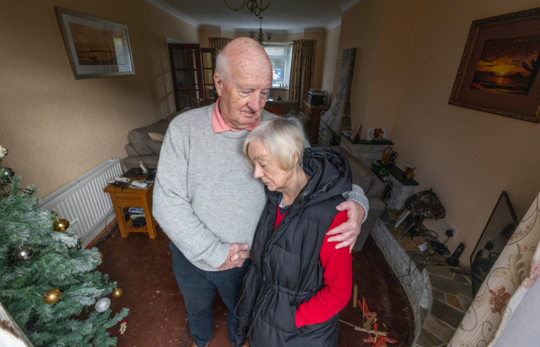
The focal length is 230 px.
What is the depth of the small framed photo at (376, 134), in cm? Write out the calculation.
Opposite edges: (365, 133), (386, 133)
True span ≈ 26.6 cm
Span in pixels = 386 − 365 = 21 px
Distance from the camera = focal length × true span / span in pixels = 230 × 26.6 / 21 = 291.3 cm
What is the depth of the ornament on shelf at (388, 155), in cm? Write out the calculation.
Opposite edges: (390, 146), (383, 164)
True span ≈ 24.7 cm
Span in pixels = √((390 − 383)² + (164 − 146)²) = 19 px
Distance from the camera = focal length × true span / span in pixels = 230 × 24.7 / 19 = 299.0 cm
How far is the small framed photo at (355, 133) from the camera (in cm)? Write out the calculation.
Opposite edges: (358, 123), (354, 141)
True span ≈ 24.6 cm
Span in pixels = √((358 − 354)² + (141 − 123)²) = 18 px
Distance from the camera = focal length × true span / span in pixels = 230 × 24.6 / 18 = 314.3 cm
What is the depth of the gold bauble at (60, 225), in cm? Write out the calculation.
Opposite edges: (52, 225), (69, 225)
True span ≈ 8.3 cm
Span in pixels = 69 − 52 = 17 px
Distance from the camera = focal length × true span / span in pixels = 230 × 8.3 / 17 = 112.3 cm
